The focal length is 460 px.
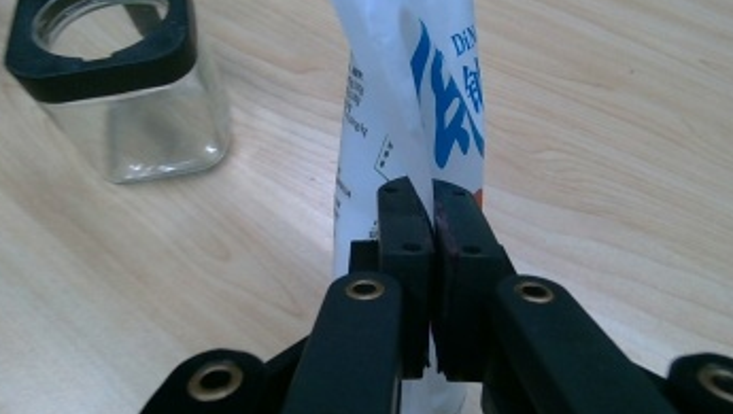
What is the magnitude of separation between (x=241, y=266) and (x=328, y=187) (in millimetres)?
61

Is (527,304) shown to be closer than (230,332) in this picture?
Yes

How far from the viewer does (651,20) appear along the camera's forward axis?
323mm

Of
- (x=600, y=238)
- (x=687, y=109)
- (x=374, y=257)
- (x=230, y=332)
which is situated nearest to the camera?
(x=374, y=257)

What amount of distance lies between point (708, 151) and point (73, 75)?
32.5 cm

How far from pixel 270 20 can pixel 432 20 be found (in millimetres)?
261

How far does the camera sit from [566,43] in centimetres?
31.1

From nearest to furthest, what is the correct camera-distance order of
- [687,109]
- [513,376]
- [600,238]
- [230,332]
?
[513,376]
[230,332]
[600,238]
[687,109]

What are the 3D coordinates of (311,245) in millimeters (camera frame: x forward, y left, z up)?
(233, 27, -19)

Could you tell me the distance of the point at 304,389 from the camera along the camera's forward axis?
0.054 meters

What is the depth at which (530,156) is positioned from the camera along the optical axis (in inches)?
10.27

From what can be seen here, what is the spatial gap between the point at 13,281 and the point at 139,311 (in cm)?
6.6

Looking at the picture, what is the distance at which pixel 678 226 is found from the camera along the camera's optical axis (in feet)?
0.771

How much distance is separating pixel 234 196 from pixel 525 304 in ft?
0.673

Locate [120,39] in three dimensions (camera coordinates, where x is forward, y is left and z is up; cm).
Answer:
(22.7, 11.9, 8.2)

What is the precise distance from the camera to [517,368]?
0.209 feet

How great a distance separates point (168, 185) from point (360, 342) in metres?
0.222

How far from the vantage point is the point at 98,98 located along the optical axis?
198 mm

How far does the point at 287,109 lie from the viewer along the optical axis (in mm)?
282

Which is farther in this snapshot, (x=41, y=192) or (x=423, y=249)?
(x=41, y=192)

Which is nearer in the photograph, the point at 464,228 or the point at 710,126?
the point at 464,228

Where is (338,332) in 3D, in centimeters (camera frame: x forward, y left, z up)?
(6.3, 0.4, -1.7)

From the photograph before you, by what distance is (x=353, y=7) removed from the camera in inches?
3.50
